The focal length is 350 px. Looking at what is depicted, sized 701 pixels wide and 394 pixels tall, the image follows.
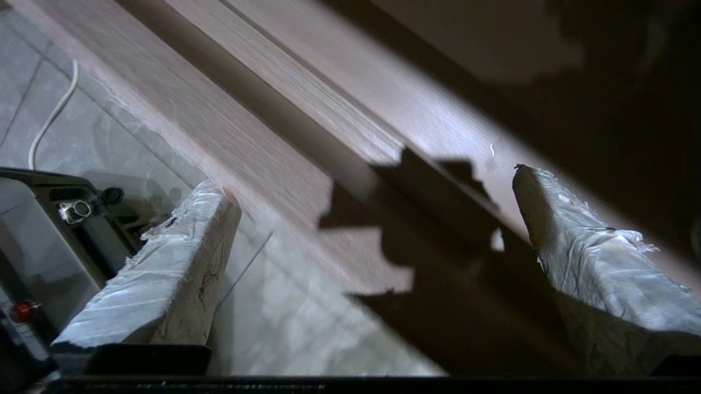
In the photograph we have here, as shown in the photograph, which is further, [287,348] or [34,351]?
[287,348]

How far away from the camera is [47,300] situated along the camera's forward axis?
40.9 cm

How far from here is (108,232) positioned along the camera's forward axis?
45.1 cm

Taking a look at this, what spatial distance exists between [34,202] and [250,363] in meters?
0.405

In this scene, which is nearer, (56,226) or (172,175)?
(56,226)

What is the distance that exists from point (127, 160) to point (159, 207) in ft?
0.363

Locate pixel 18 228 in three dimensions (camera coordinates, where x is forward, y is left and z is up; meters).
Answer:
(0.413, 0.395, -0.037)

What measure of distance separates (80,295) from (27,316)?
85 mm

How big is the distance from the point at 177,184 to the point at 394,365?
48.5 cm

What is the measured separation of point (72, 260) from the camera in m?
0.395

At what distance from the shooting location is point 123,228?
0.484 meters

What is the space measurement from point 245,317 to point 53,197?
13.09 inches

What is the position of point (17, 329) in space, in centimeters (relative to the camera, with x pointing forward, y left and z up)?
(41.8, 40.0, -15.7)

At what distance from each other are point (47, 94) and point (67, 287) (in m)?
0.503

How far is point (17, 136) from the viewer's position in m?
0.719

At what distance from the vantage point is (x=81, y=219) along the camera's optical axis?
0.435 metres

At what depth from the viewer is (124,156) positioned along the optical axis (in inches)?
26.02

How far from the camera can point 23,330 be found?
0.417 meters

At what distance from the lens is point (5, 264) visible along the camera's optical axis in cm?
42.3

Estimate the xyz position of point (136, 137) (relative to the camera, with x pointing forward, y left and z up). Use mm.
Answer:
(648, 400, 112)

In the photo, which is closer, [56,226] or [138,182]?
[56,226]
